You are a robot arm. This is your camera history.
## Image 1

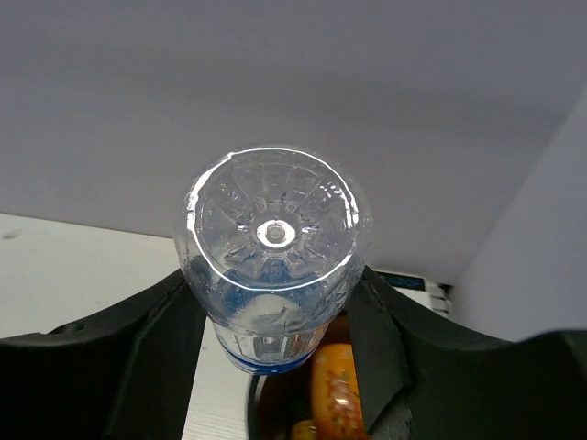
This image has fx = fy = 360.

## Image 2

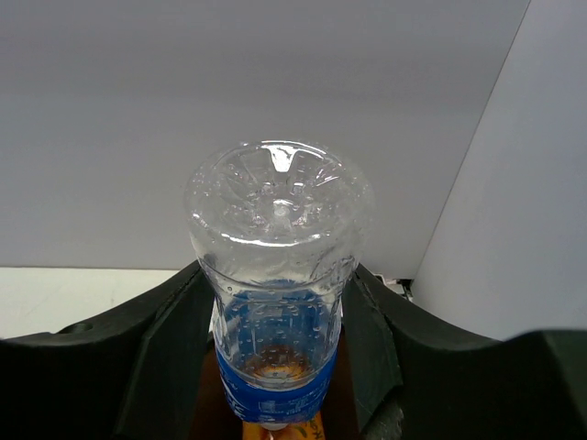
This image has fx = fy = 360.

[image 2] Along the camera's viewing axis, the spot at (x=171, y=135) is 462 millimetres out.
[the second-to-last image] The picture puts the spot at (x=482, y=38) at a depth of 426 millimetres.
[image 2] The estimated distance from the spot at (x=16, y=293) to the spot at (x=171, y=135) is 369 millimetres.
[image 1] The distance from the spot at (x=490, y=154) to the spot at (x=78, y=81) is 616 millimetres.
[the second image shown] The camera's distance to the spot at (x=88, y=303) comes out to 553 millimetres.
